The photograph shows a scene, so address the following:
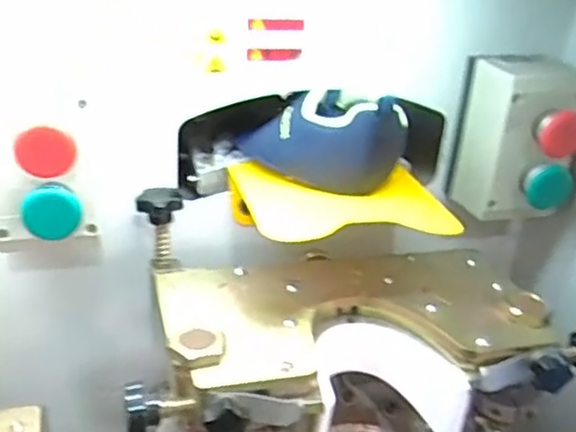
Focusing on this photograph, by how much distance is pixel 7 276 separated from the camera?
0.541 m

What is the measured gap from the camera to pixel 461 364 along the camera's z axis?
474 mm

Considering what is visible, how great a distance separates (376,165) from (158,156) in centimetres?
17.5

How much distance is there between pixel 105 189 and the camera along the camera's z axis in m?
0.542

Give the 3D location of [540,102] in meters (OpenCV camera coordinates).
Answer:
(0.204, -0.092, 0.542)

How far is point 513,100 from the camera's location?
53.5 cm

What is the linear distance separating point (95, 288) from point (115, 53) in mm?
200

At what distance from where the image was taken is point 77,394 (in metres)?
0.616

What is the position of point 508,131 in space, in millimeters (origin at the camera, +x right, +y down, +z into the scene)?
(180, -69, 549)

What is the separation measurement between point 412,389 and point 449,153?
0.225 meters

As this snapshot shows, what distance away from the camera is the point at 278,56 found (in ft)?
1.728

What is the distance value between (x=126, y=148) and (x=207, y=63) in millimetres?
95

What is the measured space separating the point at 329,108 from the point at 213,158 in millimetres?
117

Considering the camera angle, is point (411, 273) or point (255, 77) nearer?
point (255, 77)

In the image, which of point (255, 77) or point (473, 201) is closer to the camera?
point (255, 77)

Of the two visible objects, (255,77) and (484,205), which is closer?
(255,77)

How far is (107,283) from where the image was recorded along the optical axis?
572mm

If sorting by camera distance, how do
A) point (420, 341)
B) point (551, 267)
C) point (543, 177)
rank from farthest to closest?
point (551, 267) → point (543, 177) → point (420, 341)

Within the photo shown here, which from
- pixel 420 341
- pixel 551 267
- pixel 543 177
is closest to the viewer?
pixel 420 341

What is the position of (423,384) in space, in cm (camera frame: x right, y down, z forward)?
(10.1, 12.6, 49.9)

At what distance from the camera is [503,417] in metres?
0.528

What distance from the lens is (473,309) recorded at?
0.516m

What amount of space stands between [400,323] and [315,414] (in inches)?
4.33
